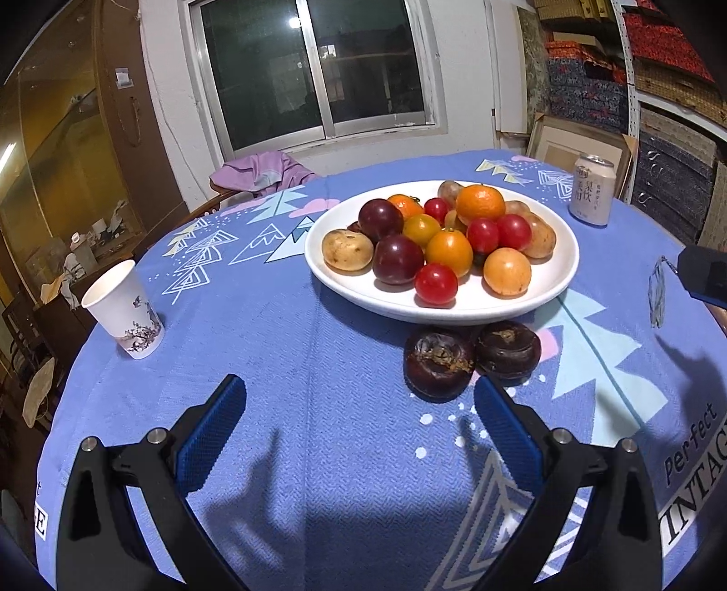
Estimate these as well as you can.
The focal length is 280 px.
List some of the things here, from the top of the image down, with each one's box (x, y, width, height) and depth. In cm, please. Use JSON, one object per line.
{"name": "purple cloth", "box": [210, 151, 109, 45], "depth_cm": 93.7}
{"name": "white oval plate", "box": [304, 180, 275, 145], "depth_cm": 19.4}
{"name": "small potato", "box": [438, 180, 25, 28], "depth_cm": 28.4}
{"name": "orange fruit", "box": [456, 185, 50, 40], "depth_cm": 21.8}
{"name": "orange fruit", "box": [388, 194, 36, 27], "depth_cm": 25.7}
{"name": "red cherry tomato", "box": [424, 197, 26, 30], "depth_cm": 27.7}
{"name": "small potato", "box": [505, 200, 26, 17], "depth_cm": 22.9}
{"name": "small potato", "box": [522, 213, 35, 46], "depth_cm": 19.6}
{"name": "red cherry tomato", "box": [497, 214, 35, 36], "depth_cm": 18.9}
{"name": "red cherry tomato", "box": [467, 218, 33, 36], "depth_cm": 19.2}
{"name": "small potato", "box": [322, 229, 52, 42], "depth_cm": 22.6}
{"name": "orange fruit", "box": [425, 230, 48, 48], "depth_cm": 19.5}
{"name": "dark purple plum", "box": [373, 234, 52, 51], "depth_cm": 20.1}
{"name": "orange fruit", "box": [483, 248, 49, 49], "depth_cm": 17.8}
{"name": "red cherry tomato", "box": [414, 263, 44, 42], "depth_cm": 18.1}
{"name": "dark brown fruit", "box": [475, 321, 66, 60], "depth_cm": 13.8}
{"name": "dark brown fruit", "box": [403, 328, 72, 75], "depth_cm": 14.7}

